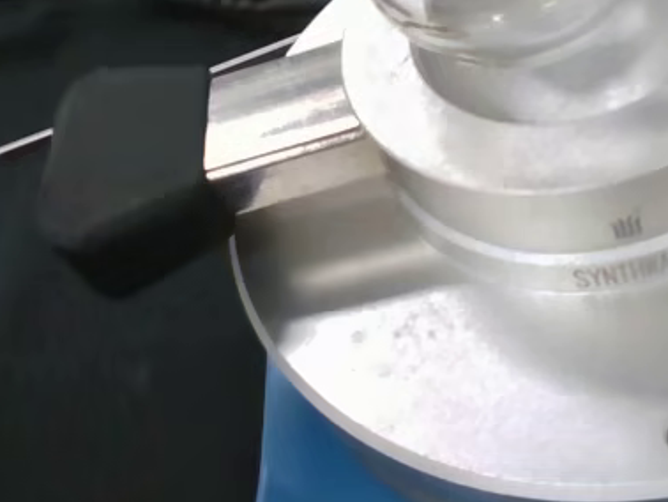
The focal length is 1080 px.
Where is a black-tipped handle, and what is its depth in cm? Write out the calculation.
Pixel: (129, 209)
Endpoints: (41, 194), (204, 168)
Span in the image = √((204 − 41)² + (194 − 168)²) = 165 px
True span ≈ 2.8 cm
Depth = focal length × true span / span in the image = 1080 × 2.8 / 165 = 18.3 cm
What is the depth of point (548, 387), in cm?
16.4
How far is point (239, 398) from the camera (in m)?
0.29
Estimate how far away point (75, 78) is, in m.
0.40
